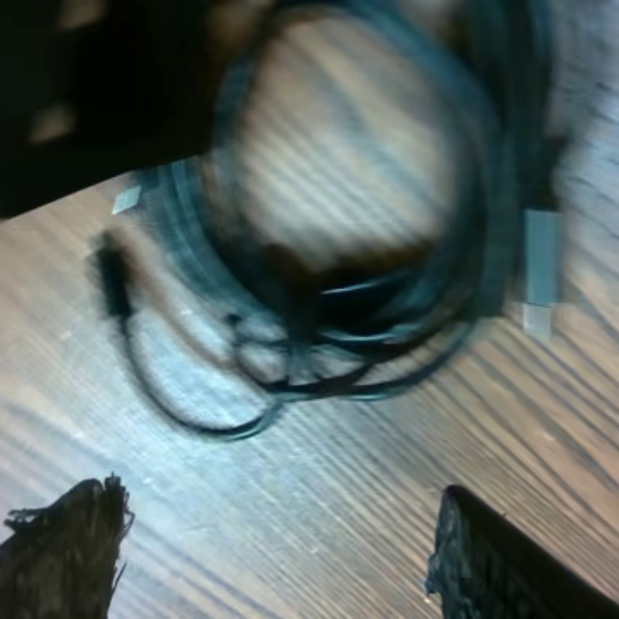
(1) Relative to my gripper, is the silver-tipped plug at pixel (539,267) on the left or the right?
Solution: right
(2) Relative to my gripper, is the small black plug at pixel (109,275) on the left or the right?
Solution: left
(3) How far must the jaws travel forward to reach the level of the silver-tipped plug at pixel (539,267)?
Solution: roughly 7.3 cm
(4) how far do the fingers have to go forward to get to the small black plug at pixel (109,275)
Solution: roughly 10.8 cm
